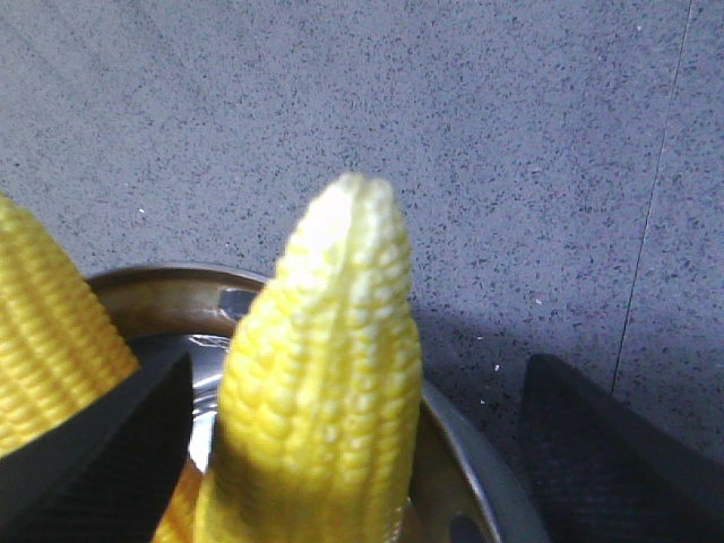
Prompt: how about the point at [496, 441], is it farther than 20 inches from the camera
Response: no

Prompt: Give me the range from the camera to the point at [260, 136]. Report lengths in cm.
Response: roughly 42.0 centimeters

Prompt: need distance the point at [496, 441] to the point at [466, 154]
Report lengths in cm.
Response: roughly 17.5 centimeters

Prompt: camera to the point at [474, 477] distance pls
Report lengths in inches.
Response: roughly 5.4 inches

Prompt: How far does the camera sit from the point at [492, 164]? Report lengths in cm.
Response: roughly 34.5 centimeters

